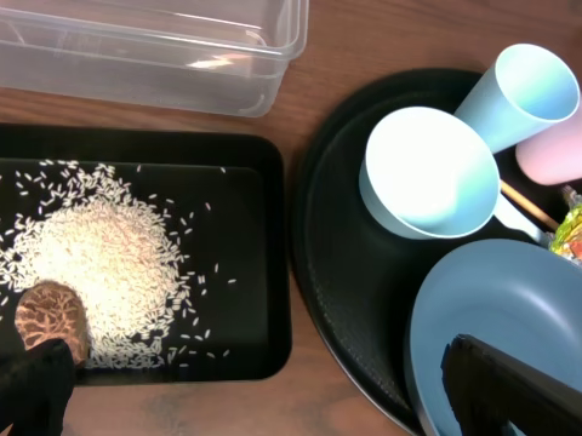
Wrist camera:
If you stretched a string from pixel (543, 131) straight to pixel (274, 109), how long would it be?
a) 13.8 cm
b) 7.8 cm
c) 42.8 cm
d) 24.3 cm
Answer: d
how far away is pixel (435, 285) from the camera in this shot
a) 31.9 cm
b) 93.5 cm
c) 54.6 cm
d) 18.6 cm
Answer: a
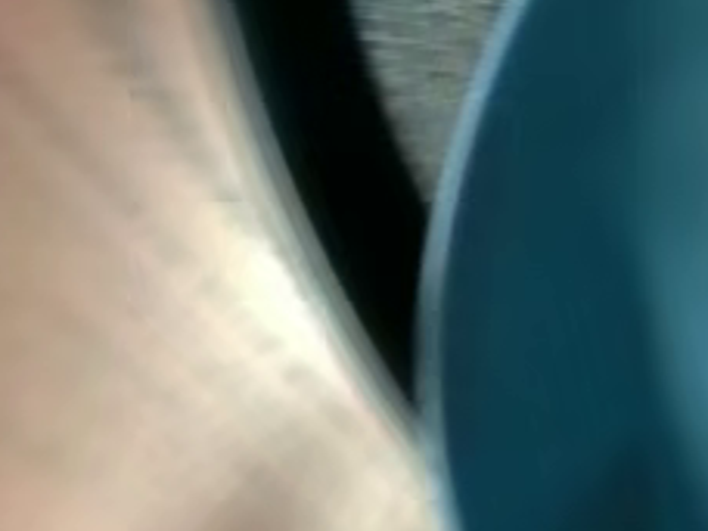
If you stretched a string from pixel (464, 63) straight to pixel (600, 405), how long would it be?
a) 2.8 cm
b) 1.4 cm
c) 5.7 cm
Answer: c
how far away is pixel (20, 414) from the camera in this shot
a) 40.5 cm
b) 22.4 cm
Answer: b
